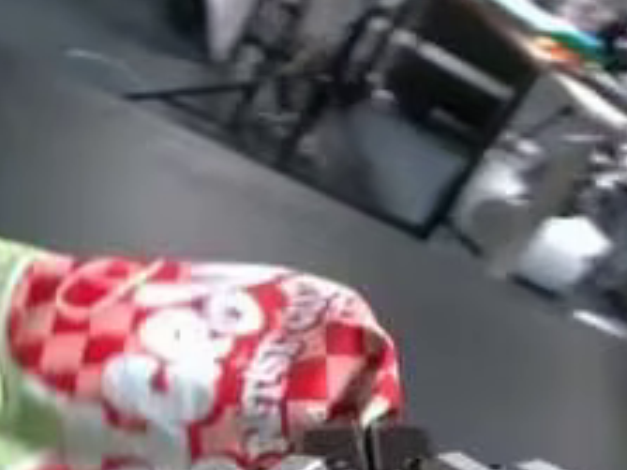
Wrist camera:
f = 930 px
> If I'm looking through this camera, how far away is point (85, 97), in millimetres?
586 millimetres
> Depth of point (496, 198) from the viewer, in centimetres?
293.2 centimetres
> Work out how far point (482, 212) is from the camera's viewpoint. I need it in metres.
2.963 metres
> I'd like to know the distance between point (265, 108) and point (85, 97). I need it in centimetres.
214.9 centimetres
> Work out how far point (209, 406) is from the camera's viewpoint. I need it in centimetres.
29.4 centimetres
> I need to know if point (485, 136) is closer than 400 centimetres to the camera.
Yes
